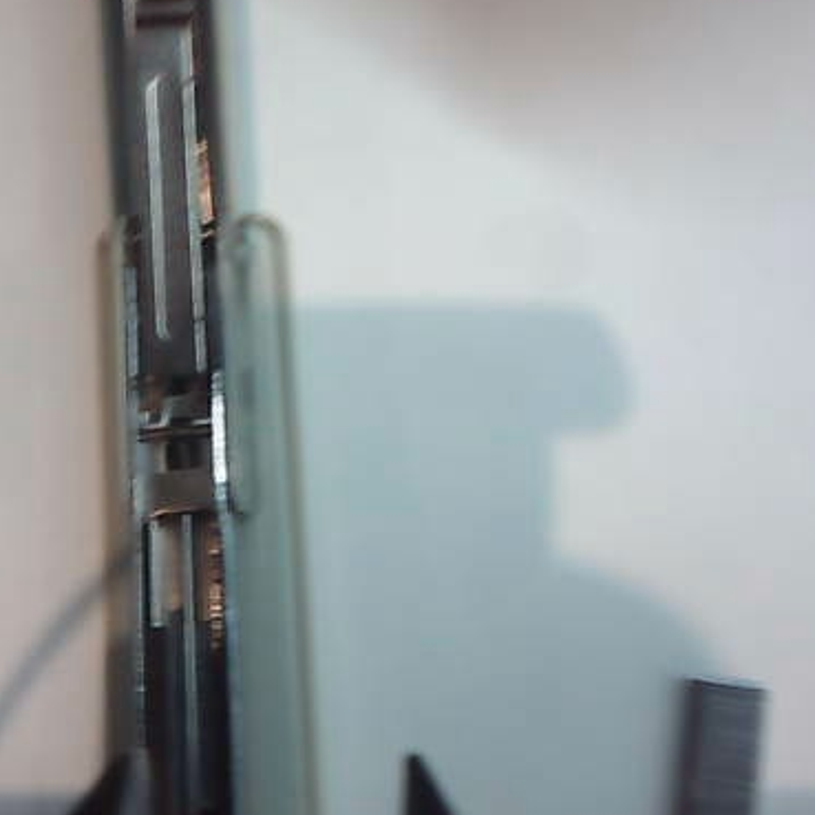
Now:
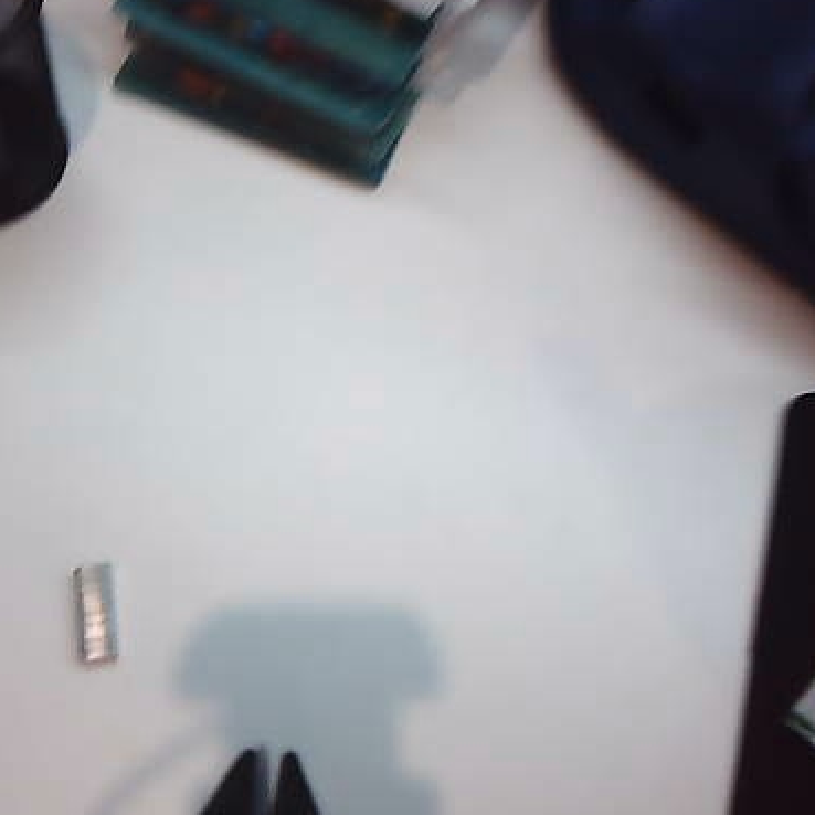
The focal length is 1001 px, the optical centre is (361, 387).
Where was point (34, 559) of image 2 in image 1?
[621, 633]
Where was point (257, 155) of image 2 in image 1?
out of view
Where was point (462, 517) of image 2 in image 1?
out of view
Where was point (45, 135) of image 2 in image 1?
out of view
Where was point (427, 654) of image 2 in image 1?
out of view
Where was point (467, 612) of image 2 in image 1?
out of view
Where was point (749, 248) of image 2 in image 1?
out of view
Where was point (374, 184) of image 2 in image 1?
out of view
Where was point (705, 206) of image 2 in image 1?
out of view
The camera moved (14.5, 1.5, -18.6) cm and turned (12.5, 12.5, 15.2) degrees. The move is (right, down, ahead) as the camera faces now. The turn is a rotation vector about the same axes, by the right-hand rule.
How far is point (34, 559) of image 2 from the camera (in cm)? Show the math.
In image 1: (621, 633)
Lens distortion: small
Without the rotation = (621, 633) rotated by (-12.5, -12.5, -15.2) degrees = (495, 811)
Disparity in x = 495 - 34 = 461 px
Pixels from centre = 495 - 361 = 134 px
Depth = (focal length * move right - pixels from centre * move ahead) / disparity = (1001 * 14.5 - 134 * (-18.6)) / 461 = (14514.5 - (-2492.4)) / 461 = 17006.9 / 461 = 36.9 cm
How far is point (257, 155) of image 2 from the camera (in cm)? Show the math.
In image 1: out of view, so can't triangulate
Estimated depth ~ 45.2 cm
